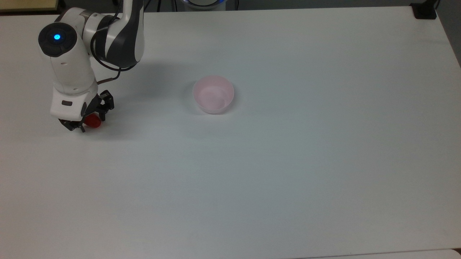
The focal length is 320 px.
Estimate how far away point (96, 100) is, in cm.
77.7
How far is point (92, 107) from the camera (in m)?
0.775
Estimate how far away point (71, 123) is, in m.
0.841
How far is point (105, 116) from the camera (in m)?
0.907
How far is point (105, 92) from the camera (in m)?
0.845
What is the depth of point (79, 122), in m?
0.832
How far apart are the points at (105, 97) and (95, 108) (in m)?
0.058
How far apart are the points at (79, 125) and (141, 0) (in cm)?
37.6
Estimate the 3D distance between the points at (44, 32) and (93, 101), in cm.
20.3
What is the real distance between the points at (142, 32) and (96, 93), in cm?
18.2
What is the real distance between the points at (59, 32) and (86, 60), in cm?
6.9
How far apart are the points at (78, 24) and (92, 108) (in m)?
0.217
